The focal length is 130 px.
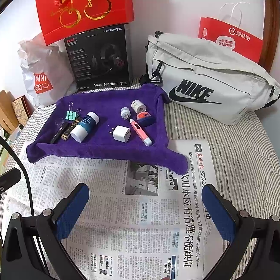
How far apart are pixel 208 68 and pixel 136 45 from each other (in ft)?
0.93

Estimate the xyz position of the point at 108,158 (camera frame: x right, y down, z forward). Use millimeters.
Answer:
(-67, 38, 270)

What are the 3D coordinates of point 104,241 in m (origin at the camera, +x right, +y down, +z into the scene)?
(-0.062, 0.167, 0.167)

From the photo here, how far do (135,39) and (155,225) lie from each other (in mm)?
543

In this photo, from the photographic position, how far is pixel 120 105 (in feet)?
1.24

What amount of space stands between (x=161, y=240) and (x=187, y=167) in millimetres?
145

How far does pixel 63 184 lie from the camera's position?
0.794 ft

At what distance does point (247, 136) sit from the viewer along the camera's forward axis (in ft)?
0.94

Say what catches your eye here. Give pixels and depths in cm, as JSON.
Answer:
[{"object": "white-and-blue bottle", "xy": [84, 127], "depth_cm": 29.2}, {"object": "pink pen", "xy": [140, 131], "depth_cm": 28.9}, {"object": "purple towel", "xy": [104, 151], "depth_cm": 25.3}, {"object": "white charger plug", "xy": [121, 133], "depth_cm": 27.7}]

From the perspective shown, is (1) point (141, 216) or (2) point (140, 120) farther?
(2) point (140, 120)

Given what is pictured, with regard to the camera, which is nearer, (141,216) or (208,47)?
(141,216)

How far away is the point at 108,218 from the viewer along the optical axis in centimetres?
19.6

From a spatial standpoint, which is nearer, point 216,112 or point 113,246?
point 113,246

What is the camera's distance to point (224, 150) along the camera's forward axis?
0.27 meters

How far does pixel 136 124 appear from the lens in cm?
30.4

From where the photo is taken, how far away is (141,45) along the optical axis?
0.40 meters

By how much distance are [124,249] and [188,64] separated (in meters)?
0.42

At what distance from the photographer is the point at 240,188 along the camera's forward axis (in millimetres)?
205
